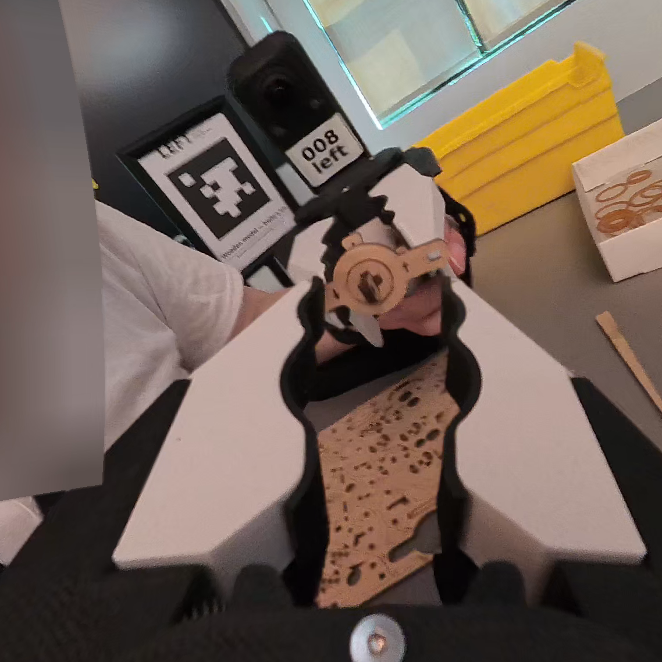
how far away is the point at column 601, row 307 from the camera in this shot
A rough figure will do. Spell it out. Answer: Twenty-nine centimetres.
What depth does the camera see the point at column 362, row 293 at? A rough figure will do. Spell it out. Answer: Fifteen centimetres.
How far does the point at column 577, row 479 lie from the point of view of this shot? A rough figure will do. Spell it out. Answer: Seven centimetres.
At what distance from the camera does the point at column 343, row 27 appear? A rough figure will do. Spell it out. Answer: Two hundred fifty-six centimetres.
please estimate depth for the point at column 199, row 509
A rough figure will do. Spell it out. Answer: Seven centimetres.
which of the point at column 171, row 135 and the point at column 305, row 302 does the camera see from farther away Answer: The point at column 171, row 135.
